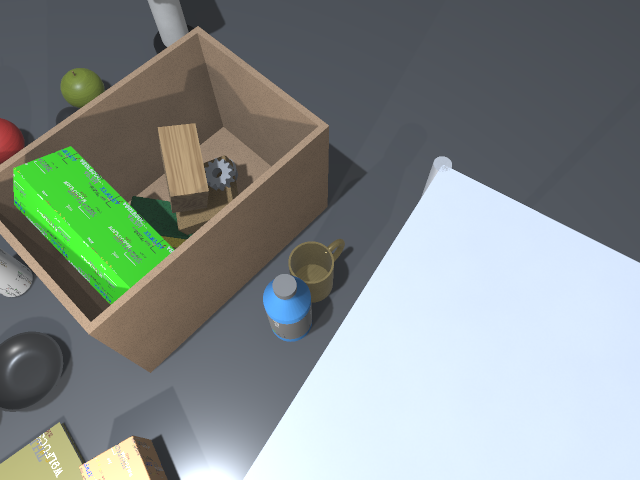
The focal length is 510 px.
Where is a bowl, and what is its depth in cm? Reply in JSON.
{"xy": [28, 370], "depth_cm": 75.2}
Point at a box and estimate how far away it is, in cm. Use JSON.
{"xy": [88, 222], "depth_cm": 60.0}
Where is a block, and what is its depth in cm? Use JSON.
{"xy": [183, 167], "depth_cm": 68.8}
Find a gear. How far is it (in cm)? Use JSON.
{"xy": [223, 178], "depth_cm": 74.7}
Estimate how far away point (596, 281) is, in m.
0.23
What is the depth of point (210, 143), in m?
0.92
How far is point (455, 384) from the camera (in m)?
0.21
